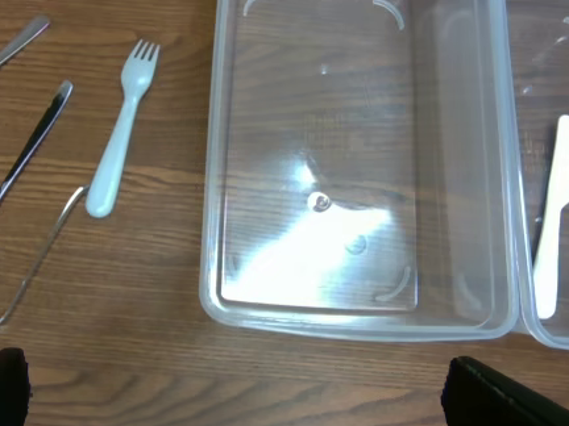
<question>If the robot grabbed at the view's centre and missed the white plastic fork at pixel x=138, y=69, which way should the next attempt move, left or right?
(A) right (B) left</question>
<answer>B</answer>
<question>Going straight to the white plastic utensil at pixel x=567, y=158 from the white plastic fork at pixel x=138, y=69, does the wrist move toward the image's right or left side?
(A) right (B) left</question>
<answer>A</answer>
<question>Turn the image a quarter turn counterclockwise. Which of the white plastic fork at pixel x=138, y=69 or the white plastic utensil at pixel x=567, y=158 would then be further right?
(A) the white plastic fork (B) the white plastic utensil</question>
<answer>B</answer>
